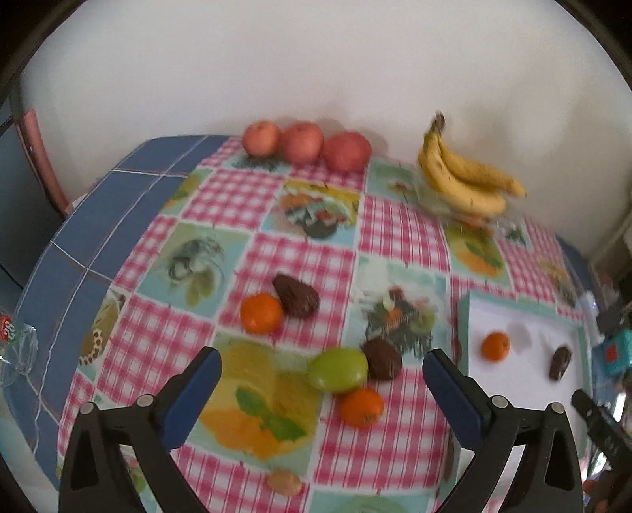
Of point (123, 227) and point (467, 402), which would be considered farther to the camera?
point (123, 227)

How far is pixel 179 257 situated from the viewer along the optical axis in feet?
0.850

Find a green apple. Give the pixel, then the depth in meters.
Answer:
(338, 369), 0.180 meters

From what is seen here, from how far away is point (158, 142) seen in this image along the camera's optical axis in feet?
1.415

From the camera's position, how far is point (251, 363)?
20.6 centimetres

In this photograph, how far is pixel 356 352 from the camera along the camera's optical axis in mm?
189

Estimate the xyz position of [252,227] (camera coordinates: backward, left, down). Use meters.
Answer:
(-0.289, 0.083, -0.062)

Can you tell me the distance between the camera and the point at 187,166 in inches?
14.39

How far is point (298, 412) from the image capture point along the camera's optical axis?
0.186 meters

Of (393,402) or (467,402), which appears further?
(393,402)

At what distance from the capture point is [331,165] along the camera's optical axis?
14.27 inches

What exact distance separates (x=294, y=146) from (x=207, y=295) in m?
0.264

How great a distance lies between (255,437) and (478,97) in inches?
22.42

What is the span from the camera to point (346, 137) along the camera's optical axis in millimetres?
338

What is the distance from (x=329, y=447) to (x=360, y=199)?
1.023ft

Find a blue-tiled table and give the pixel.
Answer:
(79, 220)

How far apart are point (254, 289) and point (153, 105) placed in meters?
0.573

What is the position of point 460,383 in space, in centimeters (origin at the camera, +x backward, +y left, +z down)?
(-7.4, -5.3, 4.0)
